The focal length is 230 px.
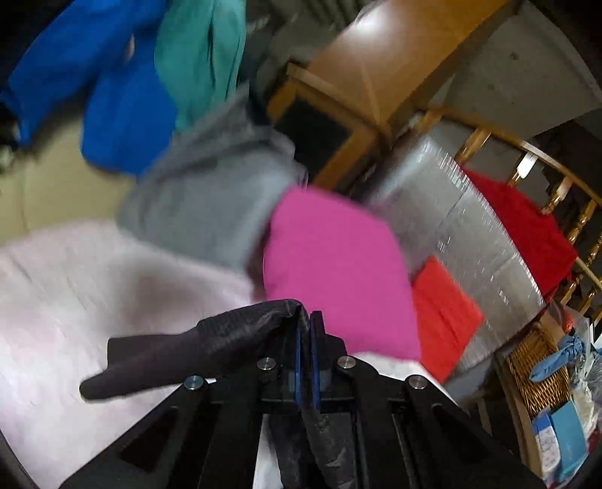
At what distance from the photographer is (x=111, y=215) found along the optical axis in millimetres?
282

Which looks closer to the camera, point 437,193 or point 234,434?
point 234,434

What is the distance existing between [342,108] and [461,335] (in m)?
0.95

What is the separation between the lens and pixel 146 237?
1.029 feet

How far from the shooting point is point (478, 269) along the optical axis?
0.76 m

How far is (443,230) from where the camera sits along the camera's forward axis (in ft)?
2.60

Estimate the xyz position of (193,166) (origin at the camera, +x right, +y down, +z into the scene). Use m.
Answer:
(-0.198, -0.169, 0.371)

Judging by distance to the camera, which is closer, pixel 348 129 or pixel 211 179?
pixel 211 179

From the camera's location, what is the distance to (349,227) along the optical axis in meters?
0.45

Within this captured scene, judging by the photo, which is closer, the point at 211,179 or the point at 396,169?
the point at 211,179

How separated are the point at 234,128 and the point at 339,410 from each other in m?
0.50

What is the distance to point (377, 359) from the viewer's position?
492mm

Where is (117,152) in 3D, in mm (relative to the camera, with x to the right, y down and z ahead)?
(-266, -154, 230)

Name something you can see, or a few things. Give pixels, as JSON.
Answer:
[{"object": "sleeve", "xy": [180, 350]}]

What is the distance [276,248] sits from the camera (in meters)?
0.40

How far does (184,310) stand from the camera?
29.3 centimetres

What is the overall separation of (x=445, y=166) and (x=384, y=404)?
0.94m

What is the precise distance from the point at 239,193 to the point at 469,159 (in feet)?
3.12
